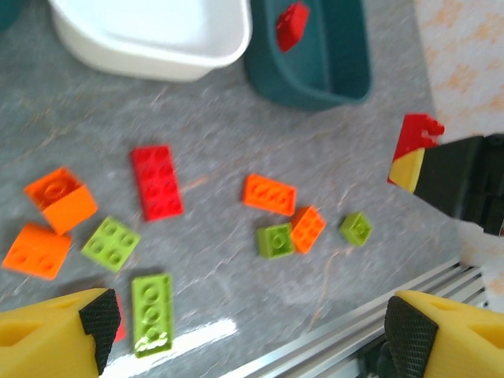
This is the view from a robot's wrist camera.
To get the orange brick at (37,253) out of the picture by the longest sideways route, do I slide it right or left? right
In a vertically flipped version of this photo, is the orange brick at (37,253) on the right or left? left
